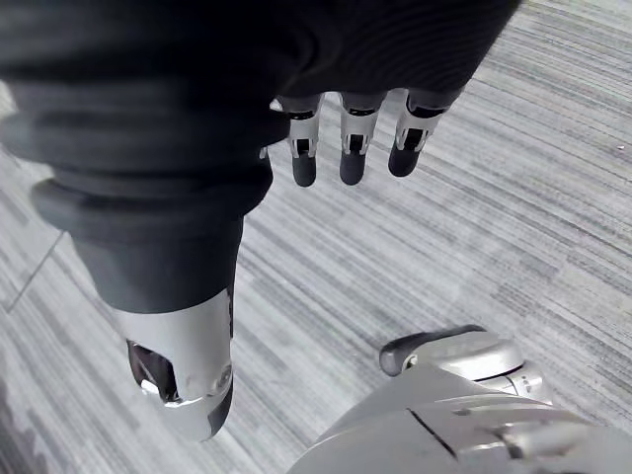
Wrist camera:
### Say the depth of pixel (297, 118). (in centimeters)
~13 cm

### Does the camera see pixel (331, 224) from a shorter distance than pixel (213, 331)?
no

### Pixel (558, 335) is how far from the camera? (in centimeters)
~52 cm

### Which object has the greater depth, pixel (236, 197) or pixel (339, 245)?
pixel (339, 245)

